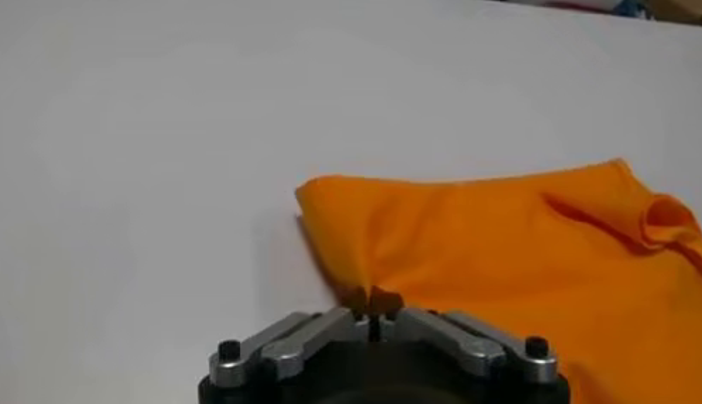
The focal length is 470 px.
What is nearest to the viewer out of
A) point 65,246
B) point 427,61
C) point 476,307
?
point 65,246

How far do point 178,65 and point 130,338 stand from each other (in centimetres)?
24.0

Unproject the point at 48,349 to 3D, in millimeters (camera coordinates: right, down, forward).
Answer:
(-133, 65, 203)

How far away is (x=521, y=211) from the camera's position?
0.32 meters

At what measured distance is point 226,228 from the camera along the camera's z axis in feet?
0.88

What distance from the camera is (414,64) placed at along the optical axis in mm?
453

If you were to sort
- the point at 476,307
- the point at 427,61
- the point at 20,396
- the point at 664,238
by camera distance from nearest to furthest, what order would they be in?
1. the point at 20,396
2. the point at 476,307
3. the point at 664,238
4. the point at 427,61

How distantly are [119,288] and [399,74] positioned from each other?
1.003ft

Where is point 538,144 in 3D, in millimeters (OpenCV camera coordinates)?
(159, -49, 397)

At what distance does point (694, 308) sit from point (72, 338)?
0.34 m

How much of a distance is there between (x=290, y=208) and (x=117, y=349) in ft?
0.40

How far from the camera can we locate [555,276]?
285mm

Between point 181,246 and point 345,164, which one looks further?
point 345,164

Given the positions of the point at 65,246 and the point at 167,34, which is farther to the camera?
the point at 167,34

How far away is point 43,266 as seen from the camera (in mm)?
229

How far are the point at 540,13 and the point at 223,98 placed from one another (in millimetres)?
479

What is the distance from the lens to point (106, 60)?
0.36 m

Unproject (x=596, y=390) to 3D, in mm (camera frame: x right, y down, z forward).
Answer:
(132, 101, 254)

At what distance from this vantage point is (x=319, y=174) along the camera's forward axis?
1.041ft

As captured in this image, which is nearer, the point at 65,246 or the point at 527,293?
the point at 65,246

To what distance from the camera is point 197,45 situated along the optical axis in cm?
40.0

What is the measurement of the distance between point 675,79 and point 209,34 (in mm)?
541

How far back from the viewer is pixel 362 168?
0.33m
